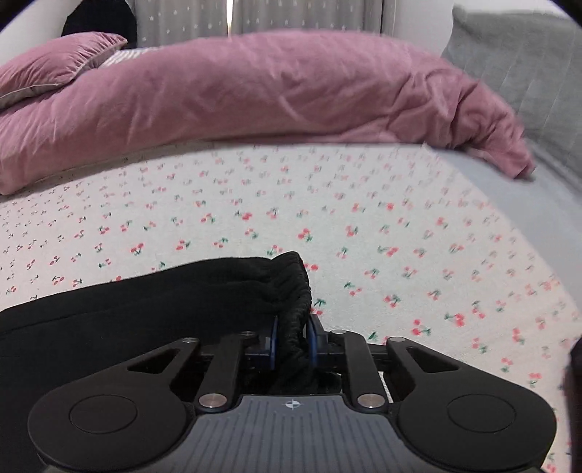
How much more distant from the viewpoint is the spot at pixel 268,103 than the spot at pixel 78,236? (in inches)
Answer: about 6.2 in
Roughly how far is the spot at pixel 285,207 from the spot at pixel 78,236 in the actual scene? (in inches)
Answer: about 8.8 in
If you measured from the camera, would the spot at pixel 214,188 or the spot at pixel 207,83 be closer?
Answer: the spot at pixel 214,188
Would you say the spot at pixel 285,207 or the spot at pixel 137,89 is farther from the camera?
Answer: the spot at pixel 137,89
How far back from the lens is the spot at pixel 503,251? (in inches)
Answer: about 8.7 in
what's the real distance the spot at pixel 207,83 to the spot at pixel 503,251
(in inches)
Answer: about 17.8 in
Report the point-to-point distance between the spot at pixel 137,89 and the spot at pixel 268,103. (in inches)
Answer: about 8.6 in
